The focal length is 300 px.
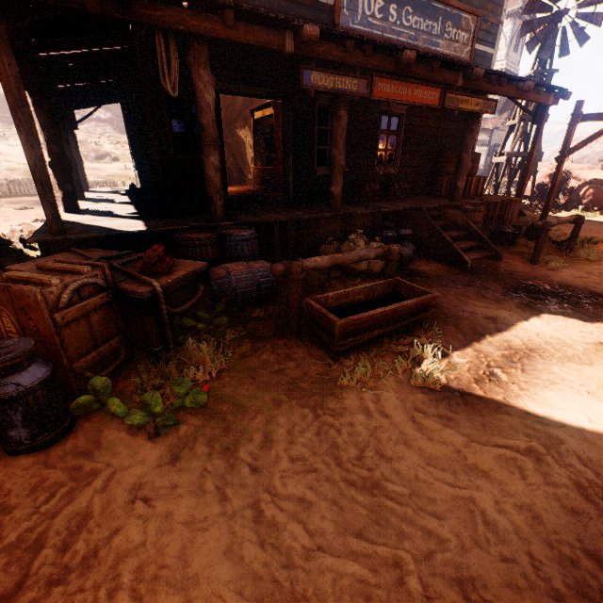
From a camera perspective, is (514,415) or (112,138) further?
(112,138)

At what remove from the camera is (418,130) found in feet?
28.9

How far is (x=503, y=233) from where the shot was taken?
777 centimetres

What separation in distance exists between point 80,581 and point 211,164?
187 inches

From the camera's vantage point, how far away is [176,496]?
1.92 m

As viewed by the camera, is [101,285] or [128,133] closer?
[101,285]

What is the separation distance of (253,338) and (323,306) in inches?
36.5

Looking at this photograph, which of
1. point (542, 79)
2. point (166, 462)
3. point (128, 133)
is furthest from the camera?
point (542, 79)

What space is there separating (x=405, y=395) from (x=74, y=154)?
11.8 meters

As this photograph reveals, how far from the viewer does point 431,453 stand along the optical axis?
222 centimetres

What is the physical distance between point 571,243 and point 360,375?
7233mm

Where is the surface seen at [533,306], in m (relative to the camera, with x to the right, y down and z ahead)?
(3.48, 0.08, 4.51)

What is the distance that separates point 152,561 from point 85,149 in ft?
120

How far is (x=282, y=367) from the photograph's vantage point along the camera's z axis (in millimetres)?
3113

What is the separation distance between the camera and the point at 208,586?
1.50 meters

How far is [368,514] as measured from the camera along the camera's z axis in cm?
183

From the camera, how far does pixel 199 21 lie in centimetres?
382

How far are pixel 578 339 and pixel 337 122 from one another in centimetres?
499

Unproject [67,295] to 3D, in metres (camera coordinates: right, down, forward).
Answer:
(-1.86, -0.05, 2.40)

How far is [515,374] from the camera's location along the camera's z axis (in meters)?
3.08

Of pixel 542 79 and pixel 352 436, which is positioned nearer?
pixel 352 436

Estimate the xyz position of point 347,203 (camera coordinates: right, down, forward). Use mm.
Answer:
(1127, -2404, 7434)

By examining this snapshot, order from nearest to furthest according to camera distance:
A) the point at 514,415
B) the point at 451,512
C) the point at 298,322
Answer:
the point at 451,512 < the point at 514,415 < the point at 298,322
